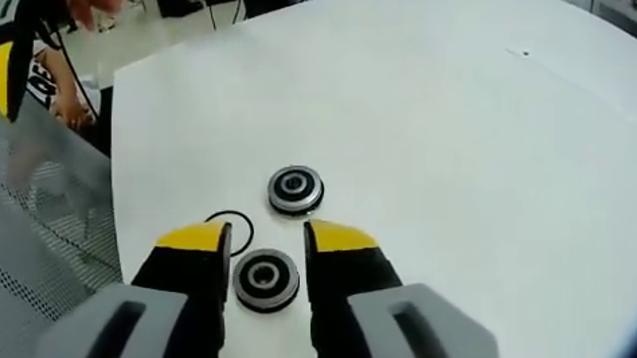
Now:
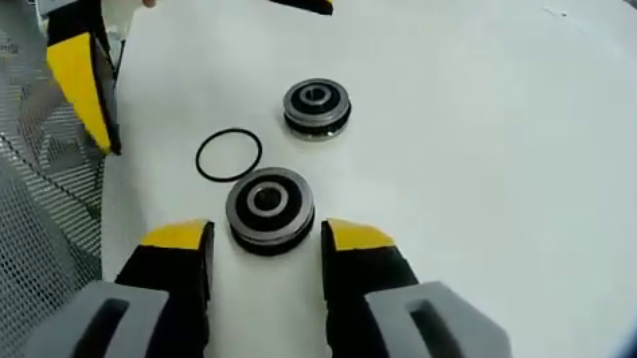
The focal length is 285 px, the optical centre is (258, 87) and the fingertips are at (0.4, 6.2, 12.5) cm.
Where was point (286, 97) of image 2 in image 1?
[270, 184]
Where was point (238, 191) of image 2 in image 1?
[240, 268]
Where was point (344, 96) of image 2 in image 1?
[318, 180]
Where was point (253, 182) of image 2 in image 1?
[250, 262]
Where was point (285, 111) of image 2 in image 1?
[270, 196]
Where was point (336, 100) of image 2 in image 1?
[311, 186]
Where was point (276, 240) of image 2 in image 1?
[272, 304]
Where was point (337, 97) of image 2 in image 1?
[312, 183]
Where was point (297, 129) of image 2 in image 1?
[281, 212]
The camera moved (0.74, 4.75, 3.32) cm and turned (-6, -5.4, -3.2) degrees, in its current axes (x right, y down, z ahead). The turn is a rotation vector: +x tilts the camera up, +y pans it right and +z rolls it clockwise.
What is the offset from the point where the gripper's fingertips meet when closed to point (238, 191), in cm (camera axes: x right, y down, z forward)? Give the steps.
In image 1: (240, 268)
Lens distortion: too large to triangulate
Depth ≈ 13.3 cm
Right of the camera ≈ -1.0 cm
Down from the camera ≈ 5.1 cm
From the fingertips = (right, down, depth) − fingertips = (-1.0, 5.1, 13.3) − (0.4, 6.2, 12.5) = (-1.4, -1.1, 0.8) cm
Would the fingertips close on that exact spot? maybe
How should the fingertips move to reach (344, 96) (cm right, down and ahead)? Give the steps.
In image 1: (318, 180)
Lens distortion: too large to triangulate
Depth ≈ 17.2 cm
Right of the camera = (x − centre x) × depth ÷ focal length = (344 − 258) × 17.2 ÷ 285 = 5.2 cm
Down from the camera = (y − centre y) × depth ÷ focal length = (96 − 87) × 17.2 ÷ 285 = 0.5 cm
From the fingertips = (right, down, depth) − fingertips = (5.2, 0.5, 17.2) − (0.4, 6.2, 12.5) = (4.8, -5.7, 4.7) cm
Would the fingertips close on that exact spot? no
